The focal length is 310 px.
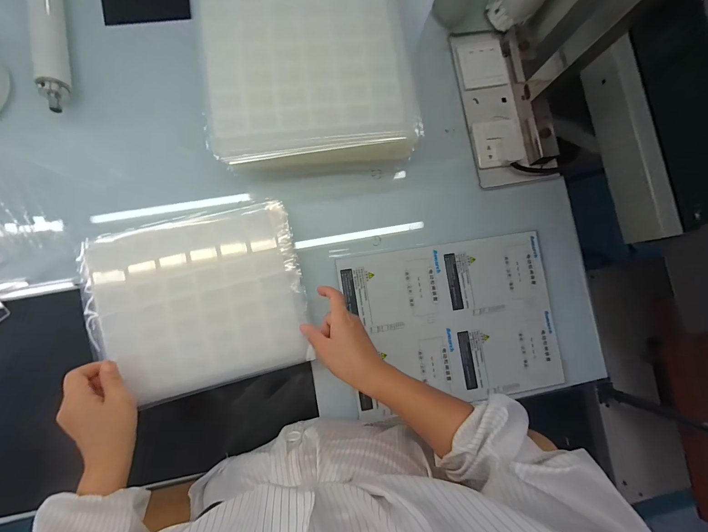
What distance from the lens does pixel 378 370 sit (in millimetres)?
368

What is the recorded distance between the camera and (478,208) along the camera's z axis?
0.57 m

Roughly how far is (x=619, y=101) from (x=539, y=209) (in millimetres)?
300

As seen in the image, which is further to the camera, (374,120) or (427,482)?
(374,120)

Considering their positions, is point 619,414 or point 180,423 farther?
point 619,414

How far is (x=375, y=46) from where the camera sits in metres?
0.44

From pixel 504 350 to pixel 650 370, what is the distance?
73.1 cm

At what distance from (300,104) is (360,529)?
457mm

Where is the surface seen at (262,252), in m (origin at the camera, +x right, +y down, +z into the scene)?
(-0.135, -0.021, 0.457)

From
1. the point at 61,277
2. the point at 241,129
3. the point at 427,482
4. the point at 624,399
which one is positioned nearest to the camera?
the point at 427,482

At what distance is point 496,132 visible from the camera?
0.57m

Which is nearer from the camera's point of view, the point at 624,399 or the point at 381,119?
the point at 381,119

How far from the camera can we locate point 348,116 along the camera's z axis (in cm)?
43.0

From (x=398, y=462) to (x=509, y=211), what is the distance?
455mm

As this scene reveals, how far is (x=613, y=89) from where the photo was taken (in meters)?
0.62

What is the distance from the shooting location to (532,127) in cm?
58.2

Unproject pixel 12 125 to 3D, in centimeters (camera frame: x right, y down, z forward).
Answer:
(-53.2, -21.8, 48.1)

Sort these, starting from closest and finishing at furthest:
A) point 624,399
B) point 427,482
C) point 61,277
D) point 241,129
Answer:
point 427,482
point 241,129
point 61,277
point 624,399

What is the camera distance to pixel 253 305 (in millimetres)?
442

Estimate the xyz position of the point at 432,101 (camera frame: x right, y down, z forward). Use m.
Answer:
(0.145, -0.306, 0.574)

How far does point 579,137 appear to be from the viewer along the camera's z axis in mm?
669

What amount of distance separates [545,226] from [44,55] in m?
0.86

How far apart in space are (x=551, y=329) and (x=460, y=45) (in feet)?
1.82
